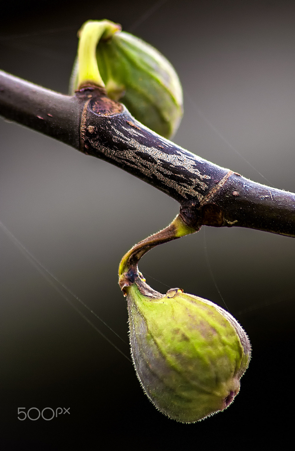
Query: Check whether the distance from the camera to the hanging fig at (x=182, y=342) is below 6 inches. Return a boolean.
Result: True
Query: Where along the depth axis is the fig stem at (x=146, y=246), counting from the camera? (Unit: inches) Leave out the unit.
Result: 3.5
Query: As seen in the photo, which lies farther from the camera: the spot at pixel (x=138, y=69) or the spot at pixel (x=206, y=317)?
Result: spot at pixel (x=138, y=69)
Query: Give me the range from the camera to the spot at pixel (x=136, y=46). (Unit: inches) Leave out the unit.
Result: 4.8
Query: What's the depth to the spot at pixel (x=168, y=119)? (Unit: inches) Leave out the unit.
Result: 4.9
